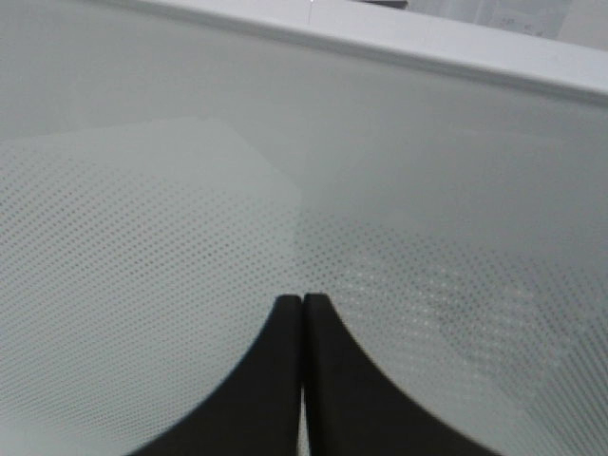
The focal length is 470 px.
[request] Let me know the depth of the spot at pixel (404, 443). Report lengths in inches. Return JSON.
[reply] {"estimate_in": 2.4}
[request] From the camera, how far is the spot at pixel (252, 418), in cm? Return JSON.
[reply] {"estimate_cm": 6.7}
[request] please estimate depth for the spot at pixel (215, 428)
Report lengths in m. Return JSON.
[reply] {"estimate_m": 0.064}
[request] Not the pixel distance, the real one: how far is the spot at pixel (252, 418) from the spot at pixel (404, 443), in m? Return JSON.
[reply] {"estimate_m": 0.021}
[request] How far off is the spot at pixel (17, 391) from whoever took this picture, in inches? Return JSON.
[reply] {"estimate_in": 9.2}
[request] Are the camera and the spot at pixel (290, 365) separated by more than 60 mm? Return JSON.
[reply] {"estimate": true}
